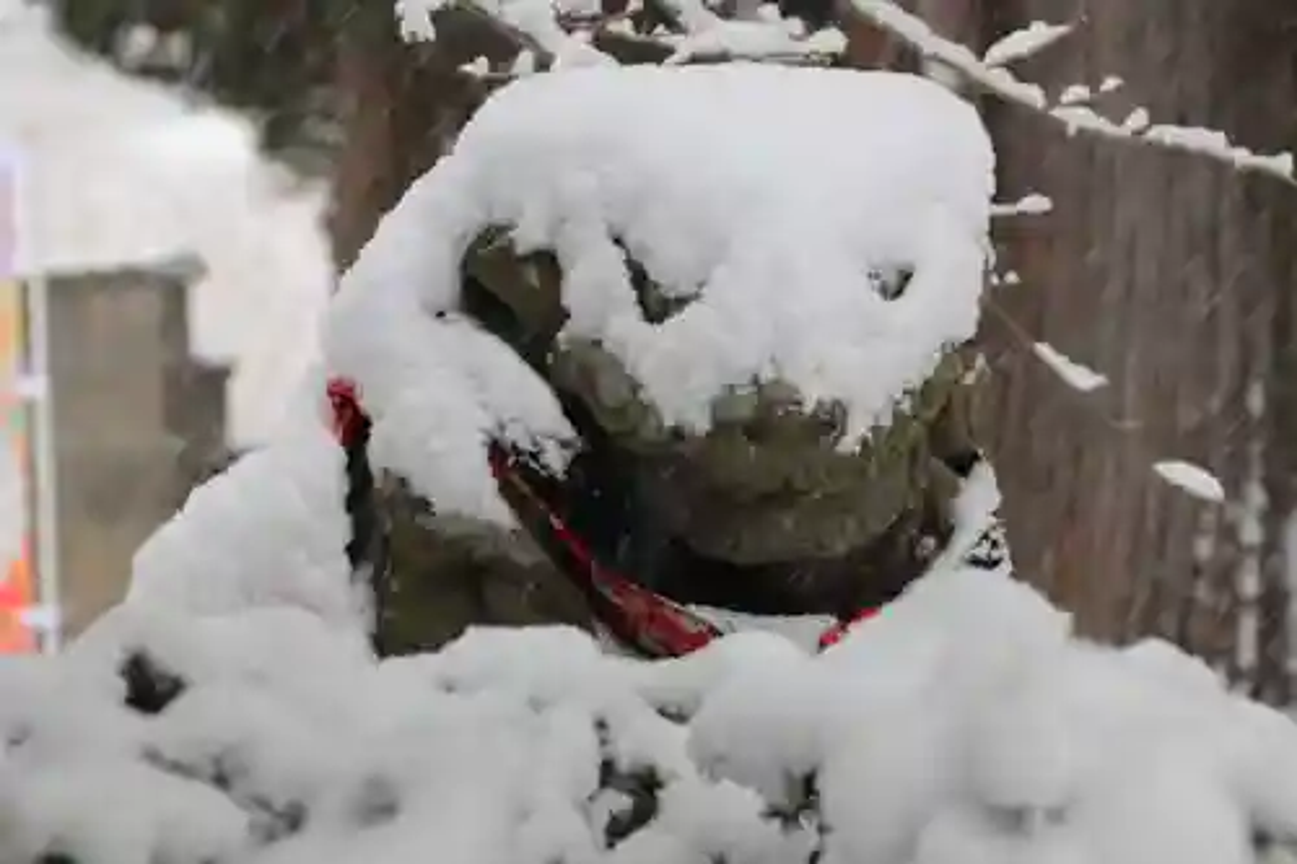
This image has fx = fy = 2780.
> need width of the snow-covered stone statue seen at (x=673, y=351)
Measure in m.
Just about 0.52 metres.
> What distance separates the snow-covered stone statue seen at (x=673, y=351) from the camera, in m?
1.93 metres from the camera.
